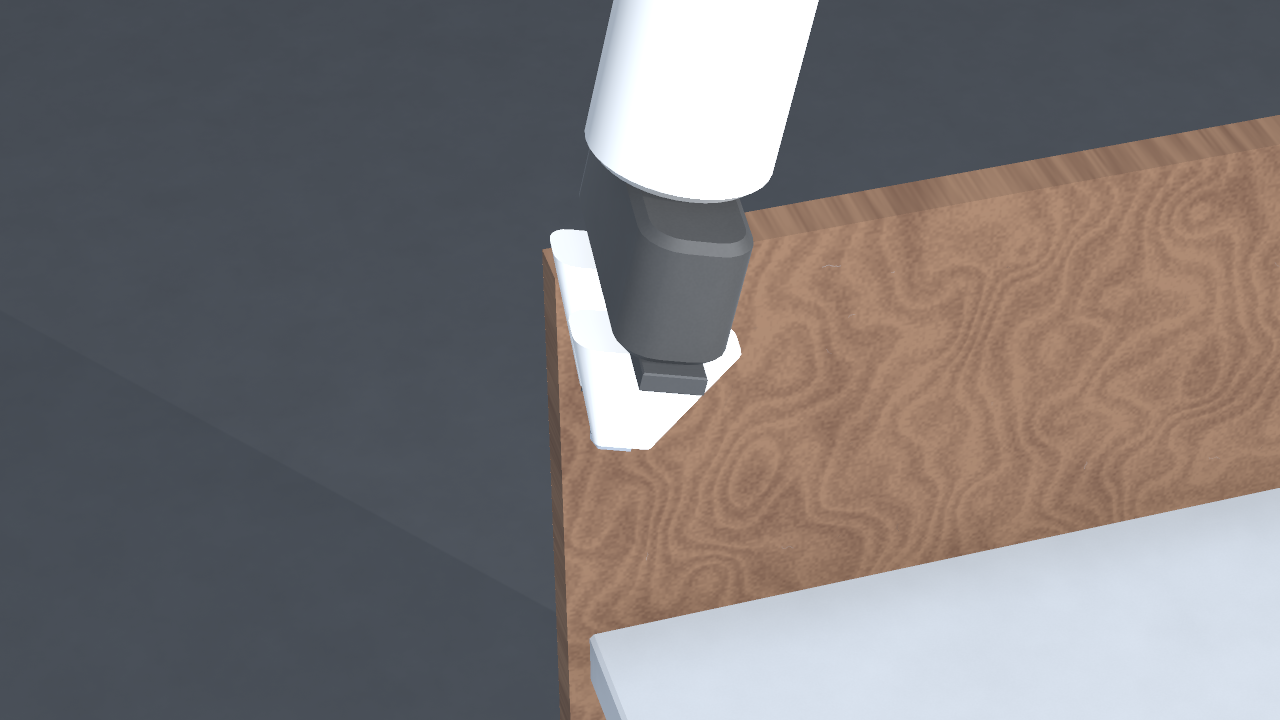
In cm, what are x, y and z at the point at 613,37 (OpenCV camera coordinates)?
(-0.7, -8.7, 74.6)

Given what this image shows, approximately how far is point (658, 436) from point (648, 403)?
0.056 feet

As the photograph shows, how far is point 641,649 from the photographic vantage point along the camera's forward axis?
1.224 m

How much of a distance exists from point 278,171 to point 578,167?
30.6 cm

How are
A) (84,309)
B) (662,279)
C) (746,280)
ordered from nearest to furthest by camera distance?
(662,279), (746,280), (84,309)

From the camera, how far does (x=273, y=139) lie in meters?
2.879

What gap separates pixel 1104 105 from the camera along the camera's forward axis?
114.75 inches

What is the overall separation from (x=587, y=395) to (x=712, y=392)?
1.231 ft

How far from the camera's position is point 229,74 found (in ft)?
9.756

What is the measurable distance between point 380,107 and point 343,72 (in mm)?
80

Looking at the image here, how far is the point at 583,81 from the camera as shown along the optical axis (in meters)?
2.958

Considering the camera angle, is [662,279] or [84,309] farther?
[84,309]

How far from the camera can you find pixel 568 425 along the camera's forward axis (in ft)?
3.775

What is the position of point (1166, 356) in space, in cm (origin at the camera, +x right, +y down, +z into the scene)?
(23.2, -0.2, 122.7)

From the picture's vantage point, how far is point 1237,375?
4.091ft

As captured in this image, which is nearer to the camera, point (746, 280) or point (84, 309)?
point (746, 280)

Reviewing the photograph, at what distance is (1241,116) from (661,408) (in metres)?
2.208

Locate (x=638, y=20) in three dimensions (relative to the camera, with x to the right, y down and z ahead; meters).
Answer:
(0.000, -0.090, 0.734)

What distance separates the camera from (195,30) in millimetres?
3041

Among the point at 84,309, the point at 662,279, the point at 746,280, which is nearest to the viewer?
the point at 662,279

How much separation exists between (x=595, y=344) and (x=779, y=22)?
10.7 cm

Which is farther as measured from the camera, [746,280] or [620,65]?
[746,280]

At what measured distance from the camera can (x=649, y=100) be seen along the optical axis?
740 millimetres
